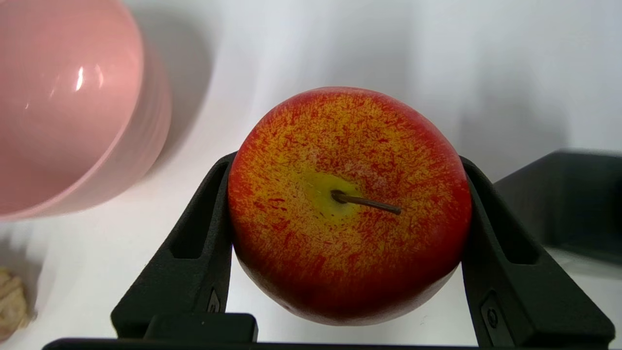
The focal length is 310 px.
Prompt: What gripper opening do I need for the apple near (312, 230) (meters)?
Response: Something like 0.072 meters.

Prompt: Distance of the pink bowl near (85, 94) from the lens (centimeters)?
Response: 26.3 centimeters, roughly.

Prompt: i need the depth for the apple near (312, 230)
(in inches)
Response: 3.4 inches.

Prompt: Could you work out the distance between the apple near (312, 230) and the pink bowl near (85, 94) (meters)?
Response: roughly 0.274 meters

